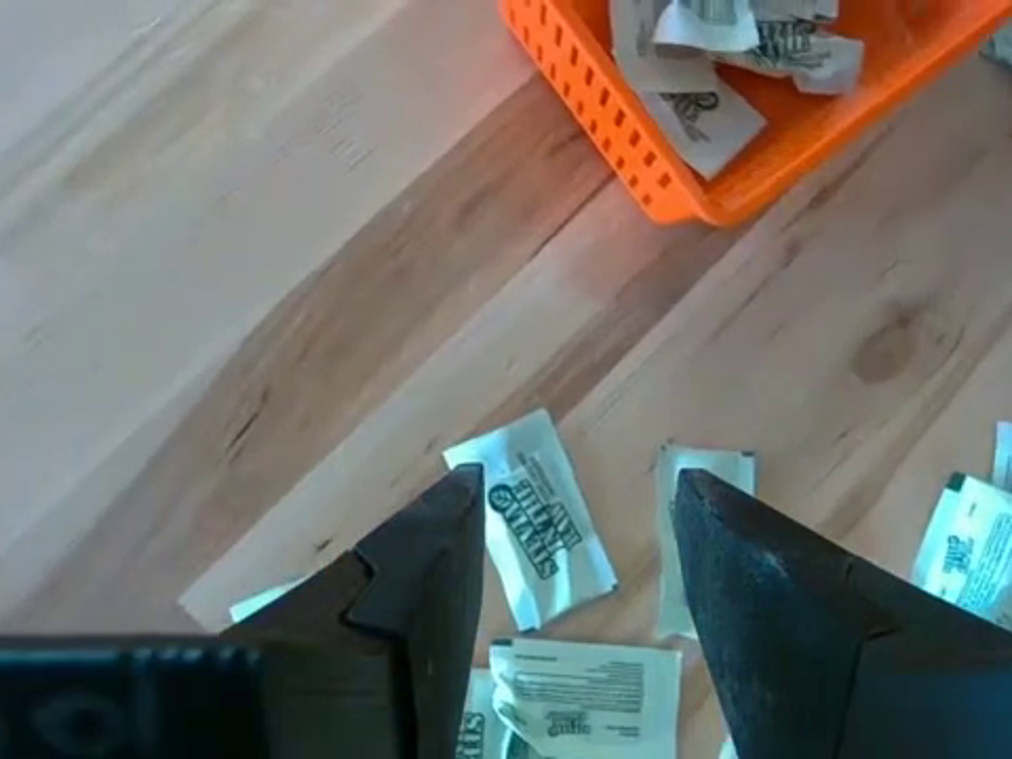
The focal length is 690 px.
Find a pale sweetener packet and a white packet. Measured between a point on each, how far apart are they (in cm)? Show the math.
Pale sweetener packet: at (587, 694), depth ≈ 21.1 cm
White packet: at (545, 545), depth ≈ 21.6 cm
Gap across the image ≈ 4.7 cm
Depth gap = 21.6 - 21.1 = 0.5 cm
Distance = √(gap across the image² + depth gap²) = √(4.7² + 0.5²) = 4.7 cm
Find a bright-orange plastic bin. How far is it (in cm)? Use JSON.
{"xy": [557, 30], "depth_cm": 18.5}
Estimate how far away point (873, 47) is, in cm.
24.3
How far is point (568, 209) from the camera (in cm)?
22.6
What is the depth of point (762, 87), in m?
0.235
